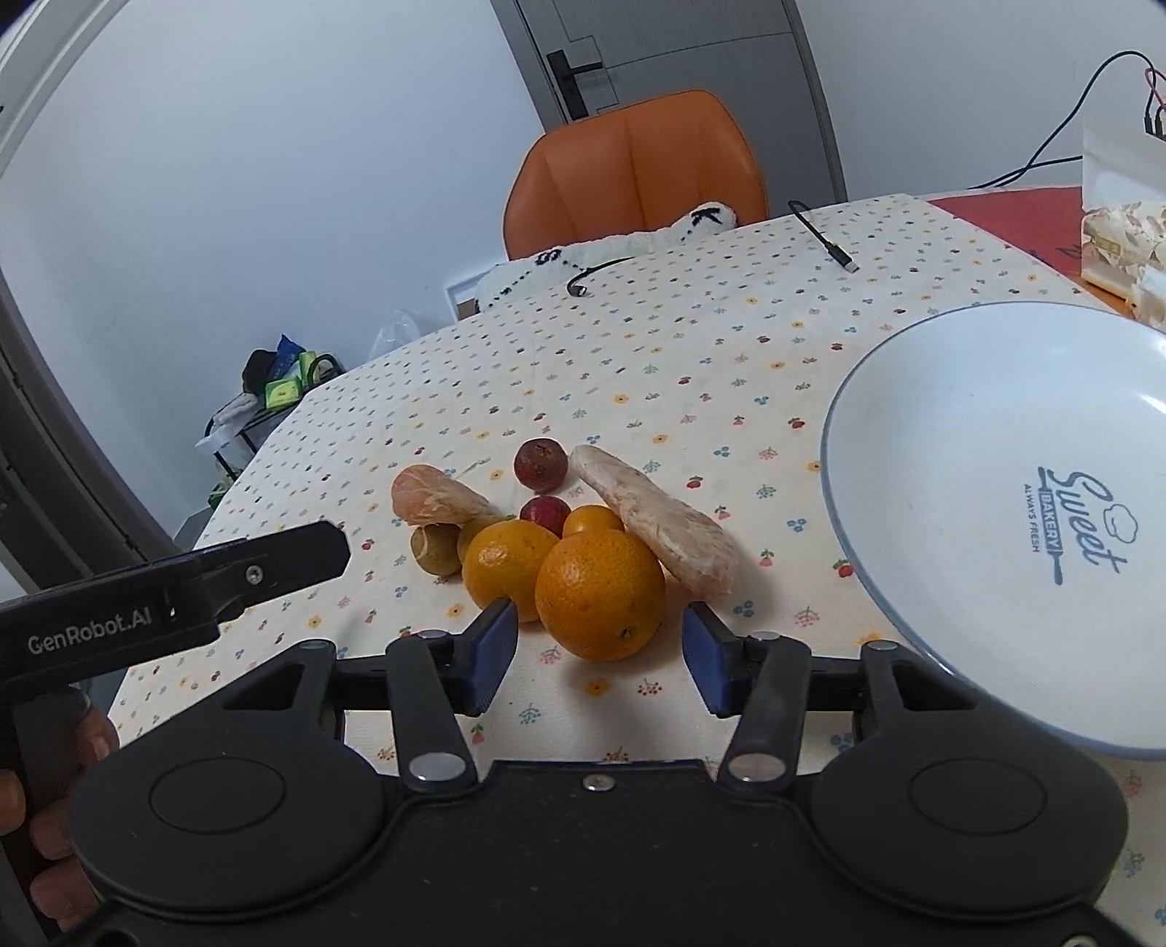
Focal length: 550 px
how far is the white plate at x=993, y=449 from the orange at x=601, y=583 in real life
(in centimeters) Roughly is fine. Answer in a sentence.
As the crow flies, the orange at x=601, y=583 to the white plate at x=993, y=449 is 16 cm.
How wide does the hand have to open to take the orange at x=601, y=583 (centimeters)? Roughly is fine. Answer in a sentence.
Side to side, the width of the orange at x=601, y=583 is about 4 cm.
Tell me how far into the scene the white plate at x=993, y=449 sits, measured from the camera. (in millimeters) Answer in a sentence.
From the viewpoint of this photo, the white plate at x=993, y=449 is 172 mm away.
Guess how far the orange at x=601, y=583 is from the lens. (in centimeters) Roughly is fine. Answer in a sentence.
The orange at x=601, y=583 appears at a camera distance of 16 cm.
